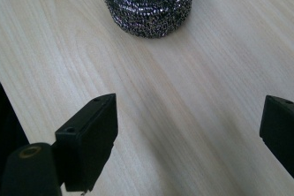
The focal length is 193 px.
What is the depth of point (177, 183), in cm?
12.1
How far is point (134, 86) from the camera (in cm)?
13.4
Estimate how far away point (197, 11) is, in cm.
13.9
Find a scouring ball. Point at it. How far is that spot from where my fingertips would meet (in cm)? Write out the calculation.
Where the fingertips would meet: pixel (185, 101), depth ~ 11.2 cm
Scouring ball: pixel (148, 5), depth ~ 10.5 cm
Ahead = object depth - fingertip depth = 10.5 - 11.2 = -0.7 cm
Right of the fingertips ~ -2.1 cm
Down from the fingertips ~ -5.3 cm
Straight-line distance = sqrt(ahead**2 + right**2 + down**2) = sqrt((-0.7)**2 + (-2.1)**2 + (-5.3)**2) = 5.7 cm
